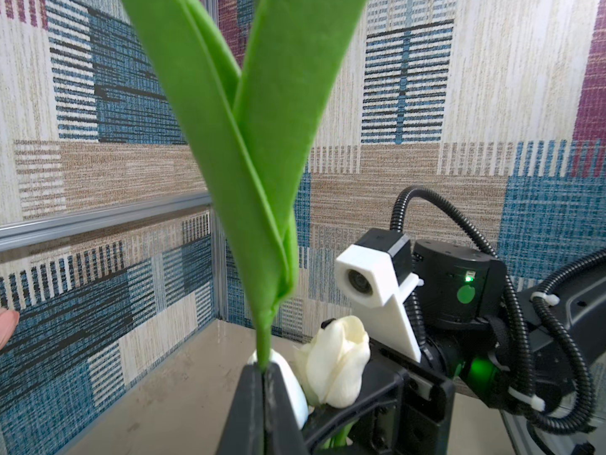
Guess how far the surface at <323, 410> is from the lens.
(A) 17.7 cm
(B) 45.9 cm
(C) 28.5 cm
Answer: A
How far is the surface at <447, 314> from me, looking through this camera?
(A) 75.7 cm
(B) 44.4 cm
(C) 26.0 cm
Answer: C
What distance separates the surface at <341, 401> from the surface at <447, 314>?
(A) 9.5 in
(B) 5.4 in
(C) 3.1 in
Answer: B
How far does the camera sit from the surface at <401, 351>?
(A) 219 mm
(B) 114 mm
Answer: A
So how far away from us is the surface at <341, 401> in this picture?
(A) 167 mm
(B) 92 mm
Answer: A
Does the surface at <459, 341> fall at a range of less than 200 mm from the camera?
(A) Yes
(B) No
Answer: B
